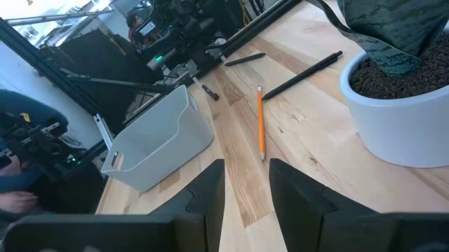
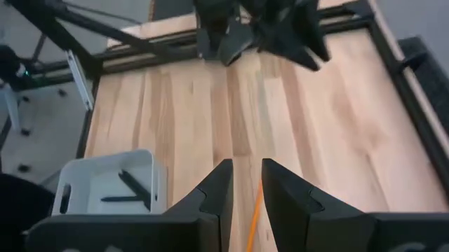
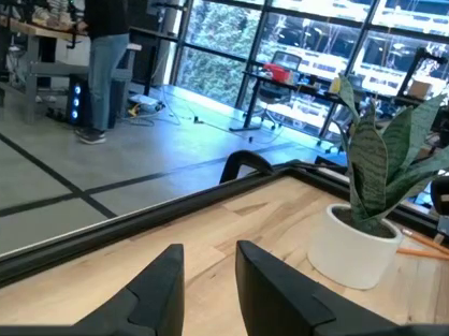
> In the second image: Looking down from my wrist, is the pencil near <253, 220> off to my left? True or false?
false
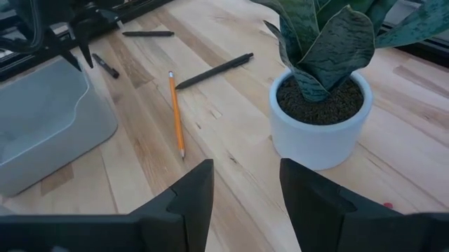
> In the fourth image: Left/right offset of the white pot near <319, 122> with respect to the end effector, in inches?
right: 3 inches
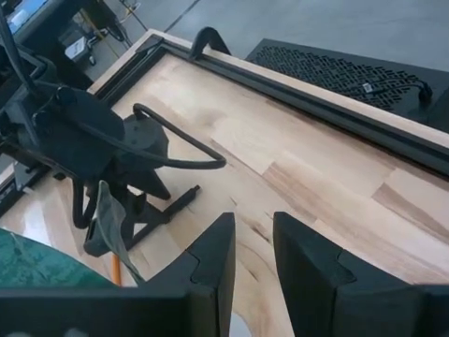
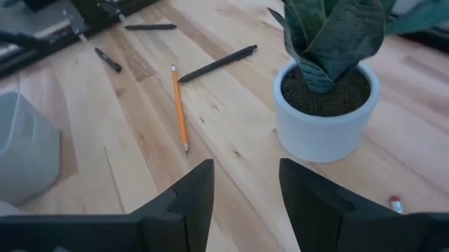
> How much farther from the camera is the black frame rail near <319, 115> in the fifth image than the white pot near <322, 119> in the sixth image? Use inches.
7 inches
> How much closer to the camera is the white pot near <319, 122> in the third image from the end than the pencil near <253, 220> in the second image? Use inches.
8 inches
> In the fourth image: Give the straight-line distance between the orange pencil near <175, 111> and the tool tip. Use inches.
around 10 inches
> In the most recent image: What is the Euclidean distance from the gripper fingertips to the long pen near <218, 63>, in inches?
around 12 inches
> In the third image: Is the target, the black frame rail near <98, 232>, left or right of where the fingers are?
left
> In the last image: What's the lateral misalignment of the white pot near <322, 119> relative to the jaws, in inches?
right: 3 inches
